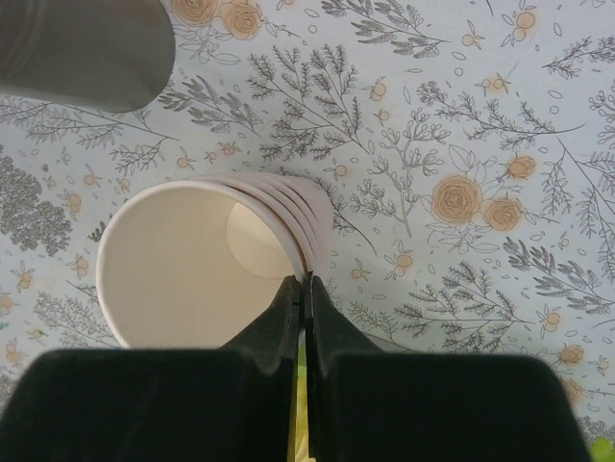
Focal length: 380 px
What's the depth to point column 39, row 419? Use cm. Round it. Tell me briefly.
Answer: Depth: 3 cm.
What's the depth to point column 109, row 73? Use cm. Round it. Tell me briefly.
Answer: Depth: 24 cm.
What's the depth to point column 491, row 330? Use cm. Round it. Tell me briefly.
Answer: Depth: 33 cm.
